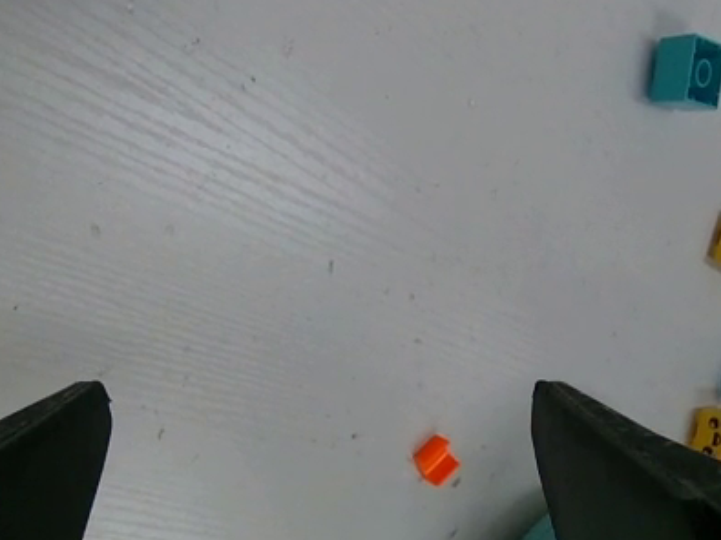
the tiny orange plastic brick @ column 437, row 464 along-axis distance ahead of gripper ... 70 mm
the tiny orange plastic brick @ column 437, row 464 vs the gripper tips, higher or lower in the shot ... lower
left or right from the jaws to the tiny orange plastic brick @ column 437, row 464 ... right
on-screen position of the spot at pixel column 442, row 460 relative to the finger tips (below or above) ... below
